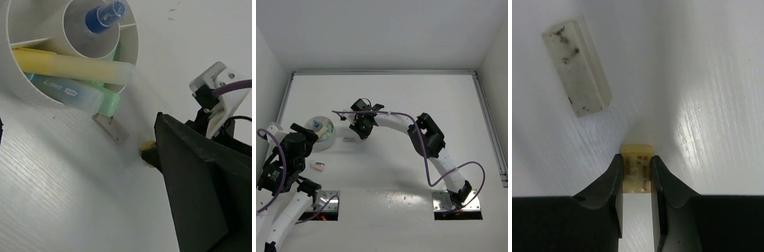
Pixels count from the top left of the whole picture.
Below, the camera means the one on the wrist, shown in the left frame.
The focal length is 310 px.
For the bowl at <6, 28> versus the block at <112, 127>, the deeper object is the block.
The estimated width of the markers at <72, 68> is 20 mm.
The estimate for the length of the markers at <72, 68> is 105 mm.
